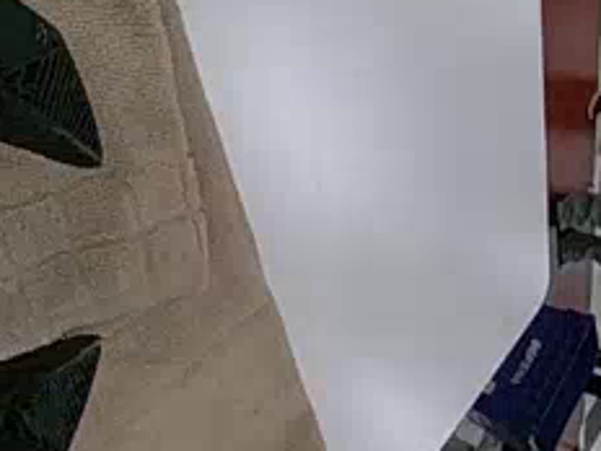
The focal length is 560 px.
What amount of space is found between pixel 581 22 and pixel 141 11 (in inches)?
116.89

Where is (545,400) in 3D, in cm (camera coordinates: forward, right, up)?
(193.4, 86.0, -61.5)

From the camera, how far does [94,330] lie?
0.287m

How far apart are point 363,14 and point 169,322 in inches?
9.53

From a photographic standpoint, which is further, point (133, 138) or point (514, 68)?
point (514, 68)

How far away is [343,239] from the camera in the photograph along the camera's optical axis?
436 millimetres

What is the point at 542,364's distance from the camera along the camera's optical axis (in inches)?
79.99

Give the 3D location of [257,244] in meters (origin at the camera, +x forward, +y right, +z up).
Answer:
(0.373, -0.028, -0.013)

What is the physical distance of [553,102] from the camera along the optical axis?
2.728 meters

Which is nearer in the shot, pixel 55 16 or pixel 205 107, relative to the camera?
pixel 55 16

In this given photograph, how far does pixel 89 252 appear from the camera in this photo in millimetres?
268

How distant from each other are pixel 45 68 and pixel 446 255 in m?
0.460

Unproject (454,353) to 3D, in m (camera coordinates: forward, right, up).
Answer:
(0.624, 0.173, -0.145)

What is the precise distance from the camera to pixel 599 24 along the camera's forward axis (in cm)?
286.1

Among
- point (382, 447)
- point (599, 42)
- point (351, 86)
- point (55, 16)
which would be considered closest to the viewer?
point (55, 16)

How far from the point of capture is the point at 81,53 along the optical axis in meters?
0.246

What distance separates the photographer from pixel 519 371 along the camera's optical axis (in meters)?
2.042

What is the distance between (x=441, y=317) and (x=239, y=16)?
38.5 cm

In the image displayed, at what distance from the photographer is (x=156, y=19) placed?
263 mm

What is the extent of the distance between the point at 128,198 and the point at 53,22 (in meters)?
0.084

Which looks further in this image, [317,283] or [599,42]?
[599,42]

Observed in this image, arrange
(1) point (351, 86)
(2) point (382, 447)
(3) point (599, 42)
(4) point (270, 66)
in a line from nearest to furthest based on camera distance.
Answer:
(4) point (270, 66), (1) point (351, 86), (2) point (382, 447), (3) point (599, 42)

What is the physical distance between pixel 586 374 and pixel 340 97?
7.011 feet
